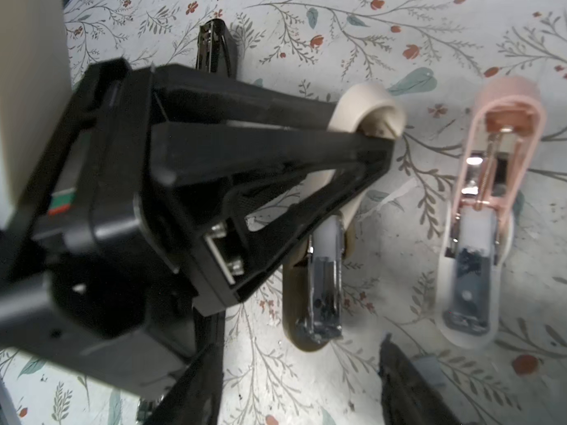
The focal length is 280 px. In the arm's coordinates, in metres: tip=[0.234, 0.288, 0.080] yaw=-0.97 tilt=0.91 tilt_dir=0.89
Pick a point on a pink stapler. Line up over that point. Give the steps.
Pink stapler: pixel (485, 199)
Where the gripper would land: (340, 345)
Gap right in the picture ≈ 0.078 m
Gap up in the picture ≈ 0.059 m
Picture right, in the arm's axes = (cos(yaw), sin(yaw)) = (cos(-0.97), sin(-0.97)) = (0.565, -0.825)
Picture up, in the arm's axes = (-sin(yaw), cos(yaw)) = (0.825, 0.565)
Move = gap right × picture right + gap up × picture up = 0.078 × (0.565, -0.825) + 0.059 × (0.825, 0.565) = (0.093, -0.031) m
New position = tip + move = (0.234, 0.288) + (0.093, -0.031) = (0.327, 0.257) m
Length of the move = √(0.093² + (-0.031)²) = 0.098 m
Already lined up (within 0.02 m)? 0.098 ≥ 0.02, so no
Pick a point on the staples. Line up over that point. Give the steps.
Staples: pixel (430, 364)
Where the gripper would land: (340, 345)
Gap right in the picture ≈ 0.045 m
Gap up in the picture ≈ -0.008 m
Picture right, in the arm's axes = (cos(yaw), sin(yaw)) = (cos(-0.97), sin(-0.97)) = (0.565, -0.825)
Picture up, in the arm's axes = (-sin(yaw), cos(yaw)) = (0.825, 0.565)
Move = gap right × picture right + gap up × picture up = 0.045 × (0.565, -0.825) + (-0.008) × (0.825, 0.565) = (0.019, -0.042) m
New position = tip + move = (0.234, 0.288) + (0.019, -0.042) = (0.253, 0.246) m
Length of the move = √(0.019² + (-0.042)²) = 0.046 m
Already lined up (within 0.02 m)? 0.046 ≥ 0.02, so no
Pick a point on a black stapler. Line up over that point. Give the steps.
Black stapler: pixel (215, 50)
Where the gripper would land: (340, 345)
Gap right in the picture ≈ -0.087 m
Gap up in the picture ≈ 0.209 m
Picture right, in the arm's axes = (cos(yaw), sin(yaw)) = (cos(-0.97), sin(-0.97)) = (0.565, -0.825)
Picture up, in the arm's axes = (-sin(yaw), cos(yaw)) = (0.825, 0.565)
Move = gap right × picture right + gap up × picture up = -0.087 × (0.565, -0.825) + 0.209 × (0.825, 0.565) = (0.123, 0.190) m
New position = tip + move = (0.234, 0.288) + (0.123, 0.190) = (0.357, 0.478) m
Length of the move = √(0.123² + 0.190²) = 0.226 m
Already lined up (within 0.02 m)? 0.226 ≥ 0.02, so no
